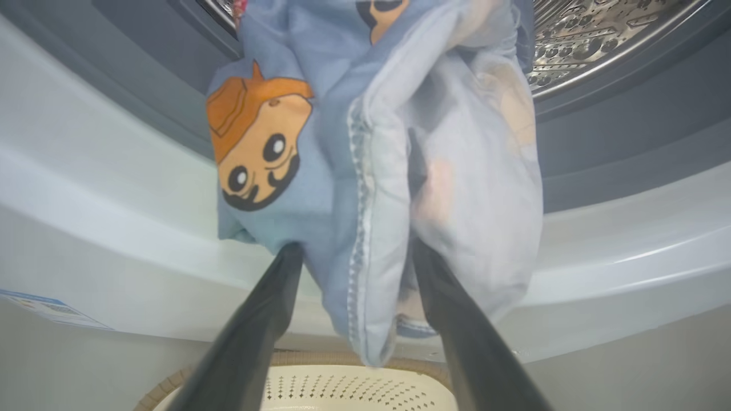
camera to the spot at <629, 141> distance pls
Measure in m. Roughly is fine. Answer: 0.13
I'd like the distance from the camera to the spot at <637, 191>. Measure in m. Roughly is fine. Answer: 0.12
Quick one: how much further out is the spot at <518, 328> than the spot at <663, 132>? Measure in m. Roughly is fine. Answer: 0.12
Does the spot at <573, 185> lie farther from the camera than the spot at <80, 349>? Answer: no
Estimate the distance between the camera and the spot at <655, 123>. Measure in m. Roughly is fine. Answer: 0.12
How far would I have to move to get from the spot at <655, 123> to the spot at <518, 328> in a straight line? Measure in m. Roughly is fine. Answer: 0.19
